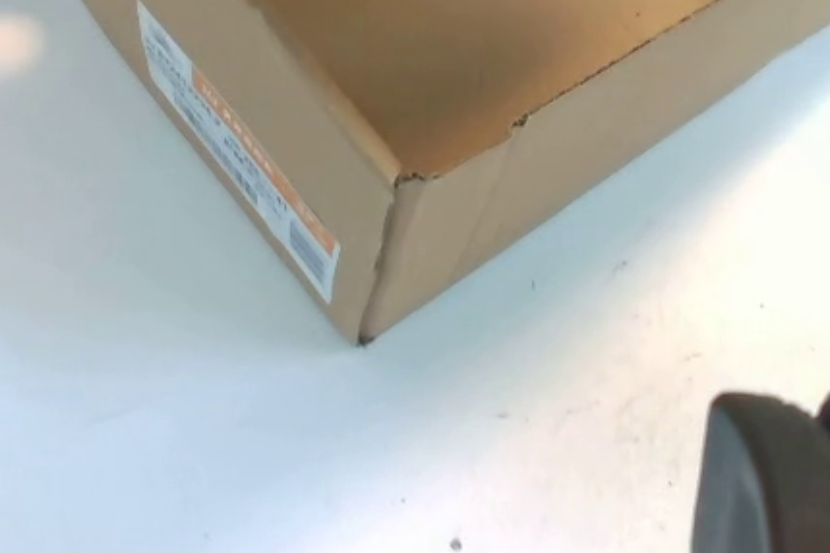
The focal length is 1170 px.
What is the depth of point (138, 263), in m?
0.403
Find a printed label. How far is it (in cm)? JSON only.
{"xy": [206, 113], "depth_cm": 37.6}
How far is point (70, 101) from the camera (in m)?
0.427
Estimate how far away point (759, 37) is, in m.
0.398
